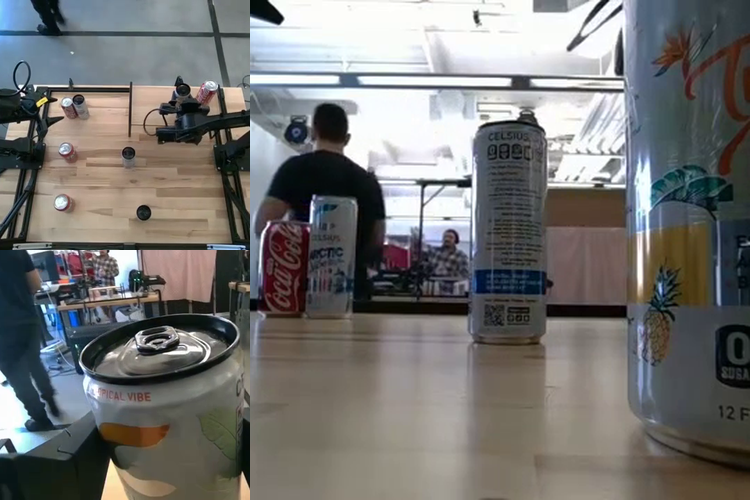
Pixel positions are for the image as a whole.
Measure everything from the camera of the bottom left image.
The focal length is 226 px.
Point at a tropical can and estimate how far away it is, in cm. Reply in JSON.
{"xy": [162, 403], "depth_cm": 6.4}
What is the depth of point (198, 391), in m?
0.06
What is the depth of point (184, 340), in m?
0.08
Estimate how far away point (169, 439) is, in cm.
6.9
